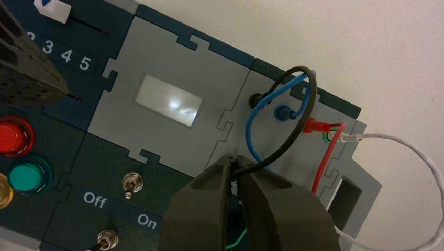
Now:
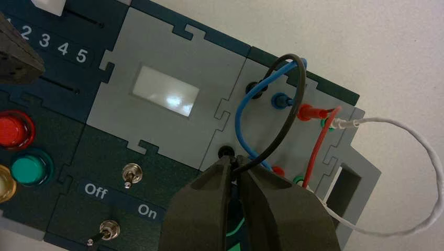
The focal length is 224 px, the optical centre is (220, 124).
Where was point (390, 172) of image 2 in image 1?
[390, 185]
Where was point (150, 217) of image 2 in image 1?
[149, 227]
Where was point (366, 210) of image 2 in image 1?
[364, 221]
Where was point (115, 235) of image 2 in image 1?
[113, 245]
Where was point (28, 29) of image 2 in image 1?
[31, 35]
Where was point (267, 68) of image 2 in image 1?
[272, 81]
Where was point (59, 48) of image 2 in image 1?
[63, 55]
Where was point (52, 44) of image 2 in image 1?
[56, 51]
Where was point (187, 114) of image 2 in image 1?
[190, 124]
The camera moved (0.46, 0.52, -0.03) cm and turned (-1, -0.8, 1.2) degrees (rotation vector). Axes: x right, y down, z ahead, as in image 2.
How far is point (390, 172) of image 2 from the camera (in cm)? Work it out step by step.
Match in image 1: (390, 185)
Lens distortion: small
With the camera's turn undone = (390, 185) rotated by (1, 0.8, -1.2) degrees = (395, 178)
Shift in y = 178 - 172 = 6 px, too small to triangulate
Depth by eye ≈ 27.9 cm
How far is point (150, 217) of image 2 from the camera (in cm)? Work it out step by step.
Match in image 1: (149, 227)
Lens distortion: small
With the camera's turn undone = (149, 227) rotated by (1, 0.8, -1.2) degrees = (155, 223)
Shift in y = 223 - 217 = 6 px, too small to triangulate
Depth by eye ≈ 18.5 cm
